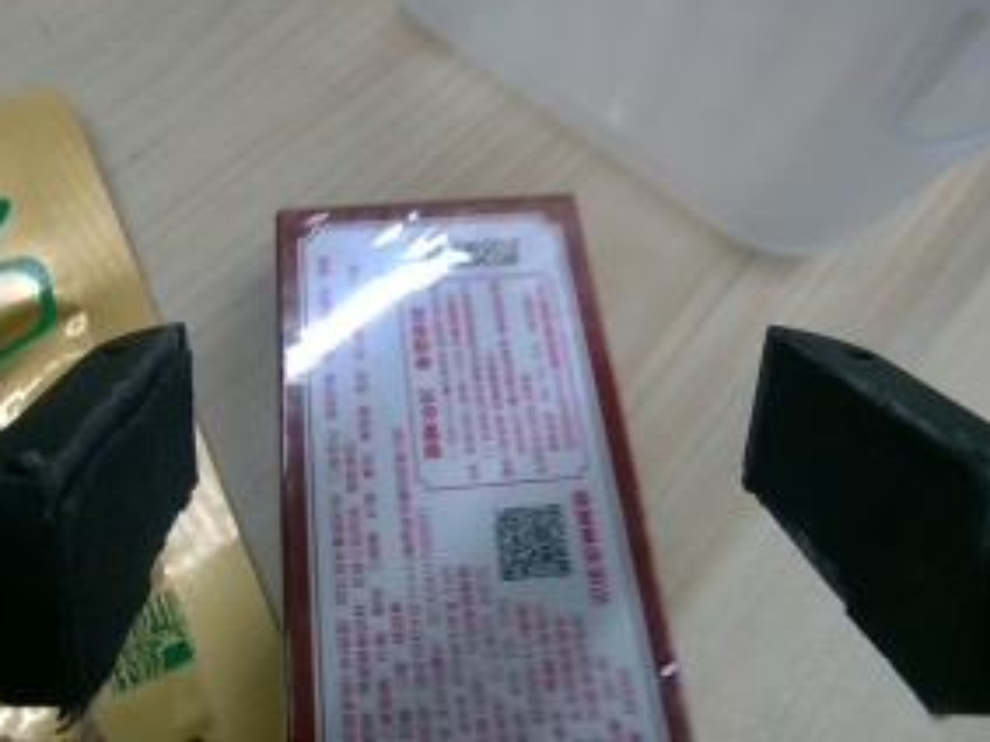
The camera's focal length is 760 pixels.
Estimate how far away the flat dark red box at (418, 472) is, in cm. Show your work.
Real size ≈ 5.9 cm
Opposite edges: (279, 476), (633, 468)
Size in pixels = √((633 - 279)² + (476 - 468)²) = 354 px
Depth = focal length × real size / size in pixels = 760 × 5.9 / 354 = 12.7 cm
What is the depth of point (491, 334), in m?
0.136
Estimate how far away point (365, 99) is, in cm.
18.8
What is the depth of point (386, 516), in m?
0.122
